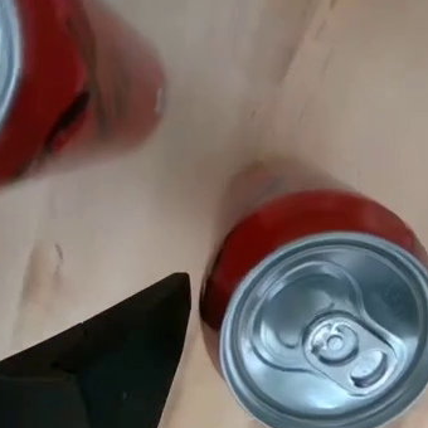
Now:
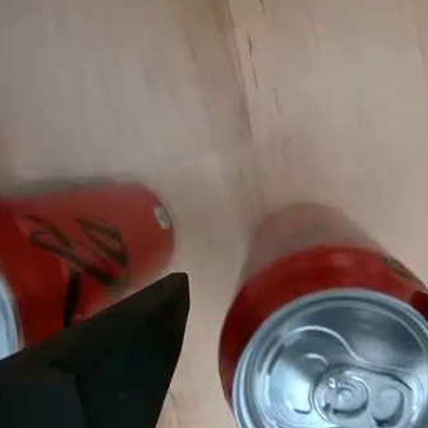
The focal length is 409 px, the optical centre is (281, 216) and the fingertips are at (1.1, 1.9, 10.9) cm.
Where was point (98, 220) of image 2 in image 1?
[121, 59]
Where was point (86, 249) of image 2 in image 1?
[103, 75]
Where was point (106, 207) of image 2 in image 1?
[128, 51]
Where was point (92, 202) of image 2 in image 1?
[123, 38]
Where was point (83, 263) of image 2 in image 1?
[96, 87]
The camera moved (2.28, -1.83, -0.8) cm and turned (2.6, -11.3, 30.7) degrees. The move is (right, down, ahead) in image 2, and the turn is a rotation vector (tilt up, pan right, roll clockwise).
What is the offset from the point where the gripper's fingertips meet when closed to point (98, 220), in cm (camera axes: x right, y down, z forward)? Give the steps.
In image 1: (121, 59)
Lens distortion: small
Corrected for the turn = (121, 59) rotated by (-2.6, 11.3, -30.7) degrees = (159, 164)
Disparity in x = 159 - 98 = 61 px
Pixels from centre = 159 - 281 = -122 px
Depth = (focal length * move right - pixels from centre * move ahead) / disparity = (409 * 2.28 - (-122) * (-0.8)) / 61 = (932.52 - 97.6) / 61 = 834.92 / 61 = 13.7 cm
Right of the camera = (x - centre x) * depth / focal length = (98 - 281) * 13.7 / 409 = -6.1 cm
Down from the camera = (y - centre y) * depth / focal length = (220 - 216) * 13.7 / 409 = 0.1 cm
Offset = (right, down, depth) - fingertips = (-6.1, 0.1, 13.7) - (1.1, 1.9, 10.9) = (-7.2, -1.8, 2.8) cm
Would closing now pinch that exact spot? no
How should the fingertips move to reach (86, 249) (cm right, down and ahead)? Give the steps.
In image 1: (103, 75)
Lens distortion: small
Corrected for the turn = (103, 75) rotated by (-2.6, 11.3, -30.7) degrees = (153, 185)
Disparity in x = 153 - 86 = 67 px
Pixels from centre = 153 - 281 = -128 px
Depth = (focal length * move right - pixels from centre * move ahead) / disparity = (409 * 2.28 - (-128) * (-0.8)) / 67 = (932.52 - 102.4) / 67 = 830.12 / 67 = 12.4 cm
Right of the camera = (x - centre x) * depth / focal length = (86 - 281) * 12.4 / 409 = -5.9 cm
Down from the camera = (y - centre y) * depth / focal length = (249 - 216) * 12.4 / 409 = 1.0 cm
Offset = (right, down, depth) - fingertips = (-5.9, 1.0, 12.4) - (1.1, 1.9, 10.9) = (-7.0, -0.9, 1.5) cm
Would closing now pinch that exact spot? no
